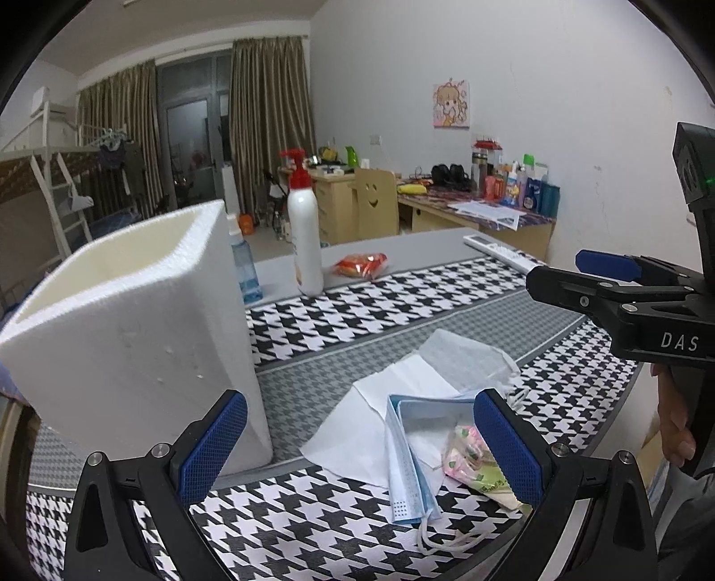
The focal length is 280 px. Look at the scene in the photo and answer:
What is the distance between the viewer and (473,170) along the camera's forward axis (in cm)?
109.9

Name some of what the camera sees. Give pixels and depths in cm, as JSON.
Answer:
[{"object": "translucent bag", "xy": [464, 357], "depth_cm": 27.1}, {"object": "floral packet", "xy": [469, 455], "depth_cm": 15.9}, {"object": "houndstooth tablecloth", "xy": [402, 304], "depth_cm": 36.3}, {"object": "white foam box", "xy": [133, 313], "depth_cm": 8.5}, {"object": "blue face mask", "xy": [406, 465], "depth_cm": 14.7}, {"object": "white tissue", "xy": [357, 429], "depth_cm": 20.7}]

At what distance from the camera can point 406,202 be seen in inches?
39.85

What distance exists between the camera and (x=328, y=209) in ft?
6.125

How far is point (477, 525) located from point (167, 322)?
21.7cm

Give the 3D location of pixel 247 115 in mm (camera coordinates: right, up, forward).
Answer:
(-1439, 2505, 2659)

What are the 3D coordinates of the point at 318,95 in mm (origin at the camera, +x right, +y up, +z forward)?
(-530, 2752, 2687)

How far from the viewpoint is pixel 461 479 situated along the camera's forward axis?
0.155 m

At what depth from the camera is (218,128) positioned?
2.705 metres

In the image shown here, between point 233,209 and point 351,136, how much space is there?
1927mm

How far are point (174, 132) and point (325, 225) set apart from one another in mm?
2798

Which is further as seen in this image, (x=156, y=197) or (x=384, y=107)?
(x=156, y=197)

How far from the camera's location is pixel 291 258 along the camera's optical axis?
497 millimetres

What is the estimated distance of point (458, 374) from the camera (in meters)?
0.253

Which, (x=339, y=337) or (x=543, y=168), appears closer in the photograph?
(x=339, y=337)

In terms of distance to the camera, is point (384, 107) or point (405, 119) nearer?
point (405, 119)

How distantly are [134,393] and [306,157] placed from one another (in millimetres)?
3873

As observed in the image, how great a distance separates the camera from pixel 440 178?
49.59 inches
